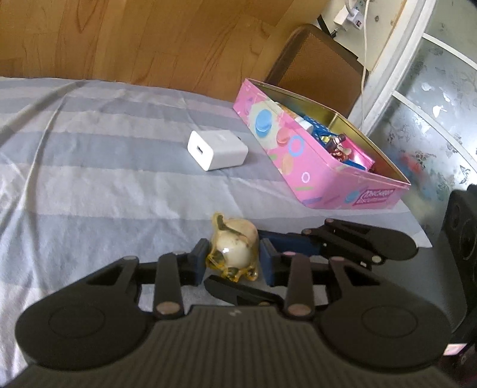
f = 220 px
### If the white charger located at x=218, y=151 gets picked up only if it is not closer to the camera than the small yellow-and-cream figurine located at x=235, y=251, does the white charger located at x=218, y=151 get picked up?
Yes

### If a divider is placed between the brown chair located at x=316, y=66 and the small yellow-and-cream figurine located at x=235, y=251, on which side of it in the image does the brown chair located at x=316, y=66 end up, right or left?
Right

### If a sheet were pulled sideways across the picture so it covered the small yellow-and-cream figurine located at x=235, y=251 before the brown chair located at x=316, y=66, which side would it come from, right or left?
Left

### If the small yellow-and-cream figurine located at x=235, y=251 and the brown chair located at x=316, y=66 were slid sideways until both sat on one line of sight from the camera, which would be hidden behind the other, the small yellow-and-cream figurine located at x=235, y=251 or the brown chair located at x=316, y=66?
The brown chair

